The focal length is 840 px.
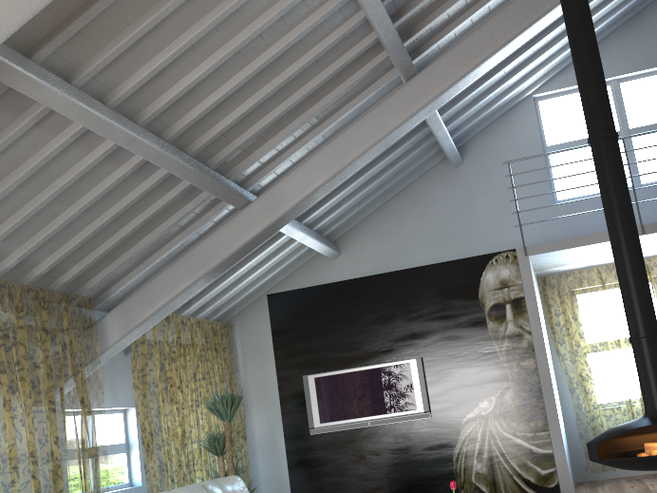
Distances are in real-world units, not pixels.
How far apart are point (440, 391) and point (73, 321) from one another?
586cm

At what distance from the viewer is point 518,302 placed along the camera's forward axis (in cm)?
878

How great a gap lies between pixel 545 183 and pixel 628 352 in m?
5.67

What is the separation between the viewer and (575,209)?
410 inches

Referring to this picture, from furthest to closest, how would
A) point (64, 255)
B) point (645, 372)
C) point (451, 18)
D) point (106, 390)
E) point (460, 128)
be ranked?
point (460, 128)
point (106, 390)
point (451, 18)
point (64, 255)
point (645, 372)

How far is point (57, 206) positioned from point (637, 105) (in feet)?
23.9

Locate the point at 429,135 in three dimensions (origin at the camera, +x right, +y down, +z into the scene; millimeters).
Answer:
(1219, -1337, 10112)

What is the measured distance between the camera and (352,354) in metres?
9.19

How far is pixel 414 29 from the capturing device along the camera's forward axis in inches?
301

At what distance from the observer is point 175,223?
8.05 m

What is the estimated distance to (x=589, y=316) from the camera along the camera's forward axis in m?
14.3

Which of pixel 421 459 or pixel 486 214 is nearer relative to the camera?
pixel 421 459

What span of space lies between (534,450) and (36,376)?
6.68 meters

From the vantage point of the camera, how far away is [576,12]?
691cm

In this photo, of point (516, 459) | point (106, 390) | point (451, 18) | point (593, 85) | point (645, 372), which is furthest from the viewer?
point (106, 390)

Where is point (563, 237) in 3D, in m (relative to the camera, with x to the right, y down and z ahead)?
(2.92, -0.12, 10.39)

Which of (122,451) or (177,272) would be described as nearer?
(177,272)

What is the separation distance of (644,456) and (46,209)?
4874mm

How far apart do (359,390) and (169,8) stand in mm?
4953

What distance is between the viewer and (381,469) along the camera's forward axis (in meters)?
8.90

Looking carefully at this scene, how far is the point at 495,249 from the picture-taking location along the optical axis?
1061 cm

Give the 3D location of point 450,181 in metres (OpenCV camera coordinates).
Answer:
(1.59, -0.84, 10.92)
